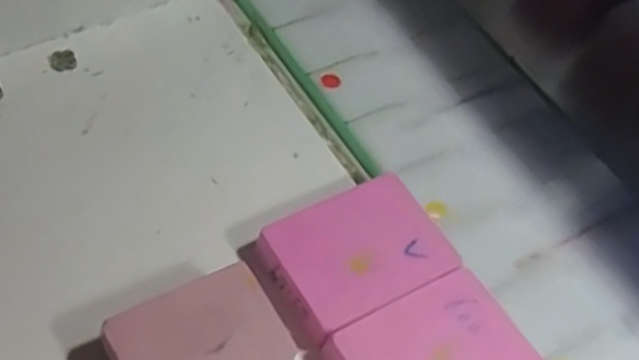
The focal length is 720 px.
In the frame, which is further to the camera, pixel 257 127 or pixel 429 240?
pixel 257 127

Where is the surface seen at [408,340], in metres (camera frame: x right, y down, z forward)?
(0.037, 0.069, 0.312)

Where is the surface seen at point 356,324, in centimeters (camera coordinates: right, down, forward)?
(1.5, 6.3, 31.1)

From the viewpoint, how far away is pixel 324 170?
1.270 ft

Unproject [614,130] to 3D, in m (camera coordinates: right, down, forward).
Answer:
(0.161, -0.025, 0.442)

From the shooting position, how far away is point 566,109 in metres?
0.446

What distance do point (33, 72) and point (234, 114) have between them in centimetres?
11.2

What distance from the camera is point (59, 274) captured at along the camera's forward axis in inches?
12.43

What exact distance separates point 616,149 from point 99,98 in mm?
284

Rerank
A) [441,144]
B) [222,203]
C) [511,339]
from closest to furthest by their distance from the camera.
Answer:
1. [511,339]
2. [222,203]
3. [441,144]

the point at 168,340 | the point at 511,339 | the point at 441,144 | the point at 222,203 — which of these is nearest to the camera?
the point at 168,340

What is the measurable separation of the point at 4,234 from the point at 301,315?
0.477ft

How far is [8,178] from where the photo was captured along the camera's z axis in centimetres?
34.3

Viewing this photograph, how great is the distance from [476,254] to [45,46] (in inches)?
10.04

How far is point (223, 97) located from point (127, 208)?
0.090 m

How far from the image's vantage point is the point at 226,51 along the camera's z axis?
0.419m

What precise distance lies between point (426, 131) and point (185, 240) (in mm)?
144

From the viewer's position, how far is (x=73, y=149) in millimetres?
359

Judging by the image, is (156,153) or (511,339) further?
(156,153)

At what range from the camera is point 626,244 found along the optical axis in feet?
1.267

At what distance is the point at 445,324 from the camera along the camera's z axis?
320mm

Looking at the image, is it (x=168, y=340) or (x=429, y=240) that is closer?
(x=168, y=340)

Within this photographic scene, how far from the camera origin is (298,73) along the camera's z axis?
41.9 cm
